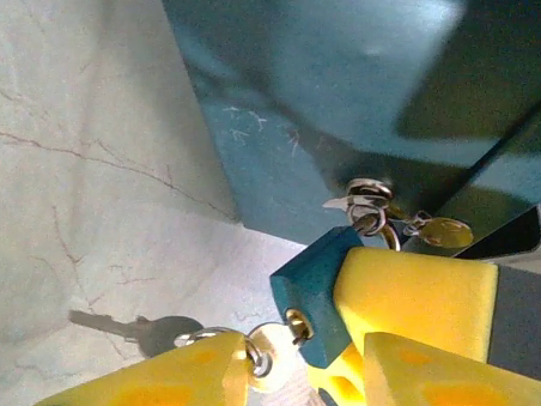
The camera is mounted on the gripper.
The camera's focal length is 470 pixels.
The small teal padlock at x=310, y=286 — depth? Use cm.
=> Approximately 10.6 centimeters
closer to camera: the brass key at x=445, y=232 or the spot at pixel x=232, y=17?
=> The spot at pixel x=232, y=17
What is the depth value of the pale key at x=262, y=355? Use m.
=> Approximately 0.099 meters
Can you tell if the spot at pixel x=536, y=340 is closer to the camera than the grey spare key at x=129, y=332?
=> Yes
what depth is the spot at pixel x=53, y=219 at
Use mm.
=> Approximately 96 millimeters
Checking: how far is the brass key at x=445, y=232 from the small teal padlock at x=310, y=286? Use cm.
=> Approximately 4.5 centimeters
